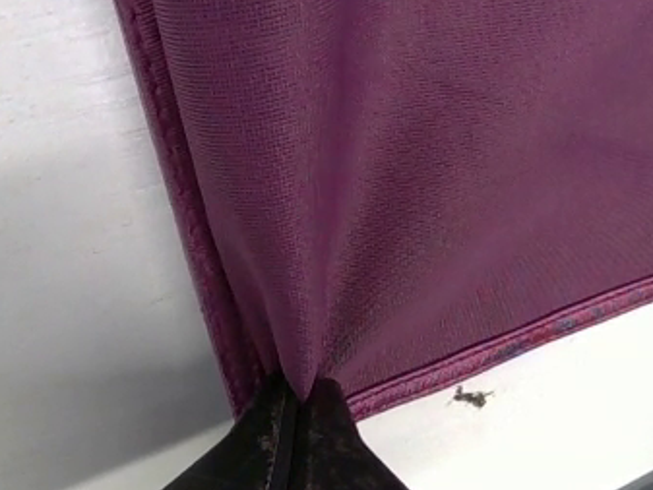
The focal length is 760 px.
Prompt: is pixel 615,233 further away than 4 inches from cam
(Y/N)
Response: Y

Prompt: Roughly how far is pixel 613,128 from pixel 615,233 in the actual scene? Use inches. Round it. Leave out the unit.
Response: 1

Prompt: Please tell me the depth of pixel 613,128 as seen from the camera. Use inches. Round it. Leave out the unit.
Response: 6

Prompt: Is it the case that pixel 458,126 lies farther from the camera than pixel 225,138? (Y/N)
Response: Y

